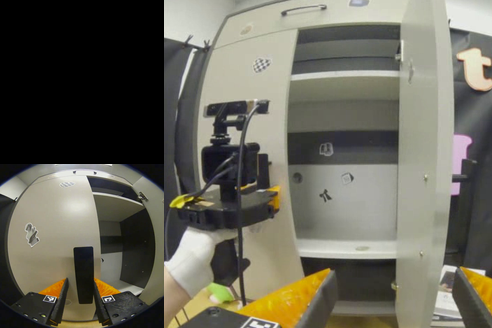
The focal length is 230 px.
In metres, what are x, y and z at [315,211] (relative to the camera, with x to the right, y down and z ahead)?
(-0.051, 0.196, 0.814)

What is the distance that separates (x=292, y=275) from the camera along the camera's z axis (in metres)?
0.508

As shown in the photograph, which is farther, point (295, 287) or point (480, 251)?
point (480, 251)

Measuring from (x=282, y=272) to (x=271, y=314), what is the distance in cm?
49.3

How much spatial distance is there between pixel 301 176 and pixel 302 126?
0.643 ft

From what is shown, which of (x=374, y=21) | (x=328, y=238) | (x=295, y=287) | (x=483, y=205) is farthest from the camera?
(x=483, y=205)

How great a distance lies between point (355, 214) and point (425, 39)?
703 mm

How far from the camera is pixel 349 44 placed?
1.864 feet

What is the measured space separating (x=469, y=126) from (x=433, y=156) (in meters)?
0.898

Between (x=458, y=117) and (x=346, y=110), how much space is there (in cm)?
53.2

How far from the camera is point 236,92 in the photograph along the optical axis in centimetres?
47.5

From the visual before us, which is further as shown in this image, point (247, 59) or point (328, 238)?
point (328, 238)

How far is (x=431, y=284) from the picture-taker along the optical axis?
16.5 cm

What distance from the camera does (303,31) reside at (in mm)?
469

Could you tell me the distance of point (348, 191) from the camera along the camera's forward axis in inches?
30.78

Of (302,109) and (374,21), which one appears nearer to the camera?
(374,21)

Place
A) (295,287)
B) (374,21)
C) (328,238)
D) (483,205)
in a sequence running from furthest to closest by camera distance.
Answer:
(483,205)
(328,238)
(374,21)
(295,287)

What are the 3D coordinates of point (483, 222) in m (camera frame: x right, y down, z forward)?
(0.741, 0.314, 0.856)

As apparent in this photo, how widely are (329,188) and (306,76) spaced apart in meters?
0.470

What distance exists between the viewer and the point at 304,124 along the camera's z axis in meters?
0.770

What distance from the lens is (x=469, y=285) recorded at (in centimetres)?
9.2

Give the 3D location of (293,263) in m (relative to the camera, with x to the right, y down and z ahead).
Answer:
(-0.101, 0.272, 0.502)

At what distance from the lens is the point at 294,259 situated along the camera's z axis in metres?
0.499
